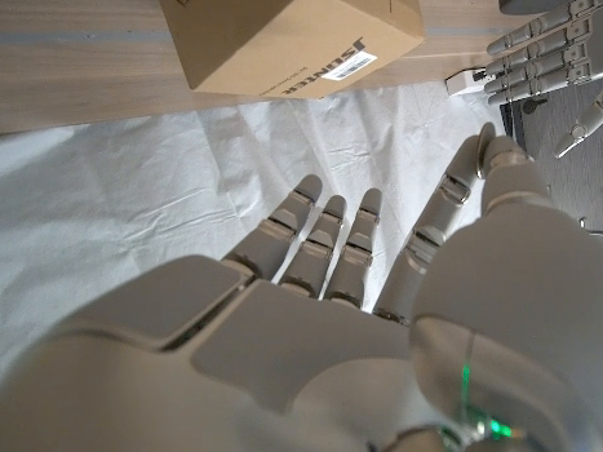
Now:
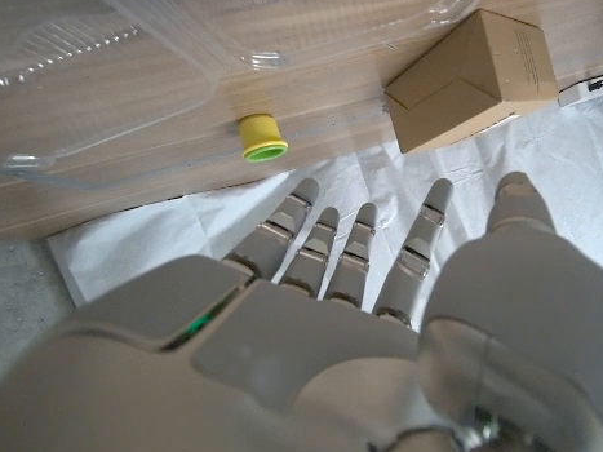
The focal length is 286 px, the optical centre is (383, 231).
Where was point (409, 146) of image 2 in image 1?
[196, 81]
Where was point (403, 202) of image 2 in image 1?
[268, 184]
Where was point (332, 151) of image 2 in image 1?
[142, 101]
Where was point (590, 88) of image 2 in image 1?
[475, 77]
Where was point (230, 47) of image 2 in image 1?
out of view
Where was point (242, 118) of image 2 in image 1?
out of view
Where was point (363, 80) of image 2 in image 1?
out of view
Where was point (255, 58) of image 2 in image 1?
out of view
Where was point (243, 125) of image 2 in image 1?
out of view
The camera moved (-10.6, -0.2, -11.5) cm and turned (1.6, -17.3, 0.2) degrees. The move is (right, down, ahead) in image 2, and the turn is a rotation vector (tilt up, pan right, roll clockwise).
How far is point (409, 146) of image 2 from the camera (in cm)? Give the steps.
Match in image 1: (196, 81)
Lens distortion: small, but non-square pixels can throw off triangulation
Depth by eye ≈ 36.8 cm
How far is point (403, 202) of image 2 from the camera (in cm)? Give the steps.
Match in image 1: (268, 184)
Lens distortion: small
Corrected for the turn = (268, 184) rotated by (-1.6, 17.3, -0.2) degrees = (360, 195)
Parallax in x = 360 - 403 = -43 px
Pixels from centre = 360 - 383 = -23 px
Depth = (focal length × move right - pixels from centre × move ahead) / parallax = (286 × (-10.6) - (-23) × (-11.5)) / (-43) = (-3031.6 - 264.5) / (-43) = -3296.1 / (-43) = 76.7 cm
